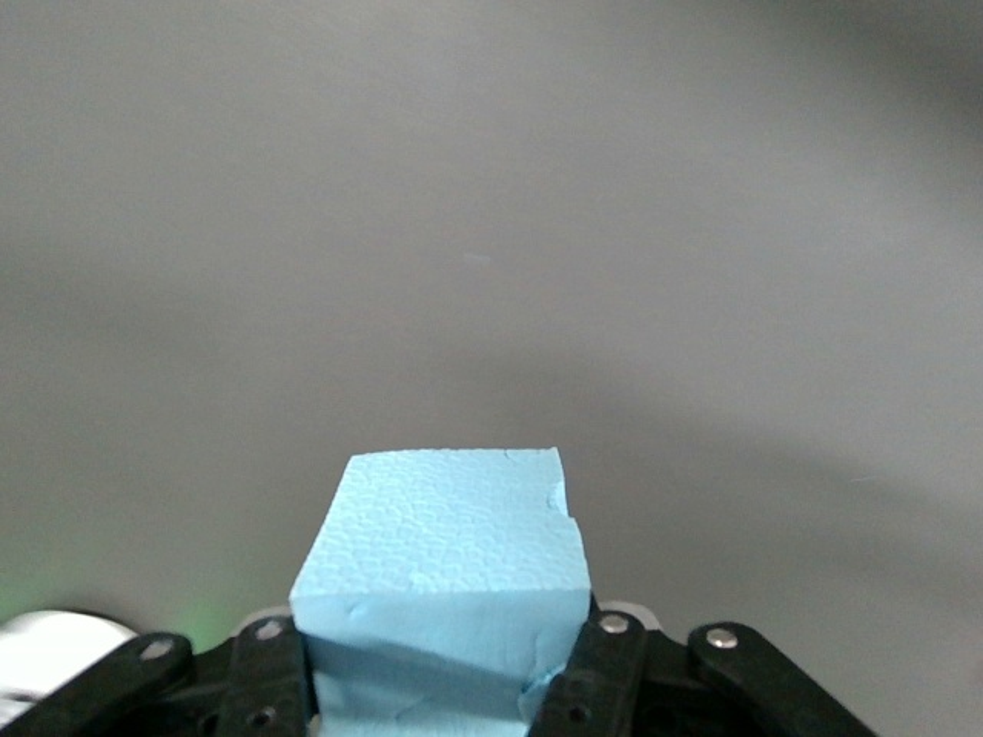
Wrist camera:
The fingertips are 35.7 cm off the table.
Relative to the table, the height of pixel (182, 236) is 0.0 cm.
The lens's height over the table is 49.2 cm.
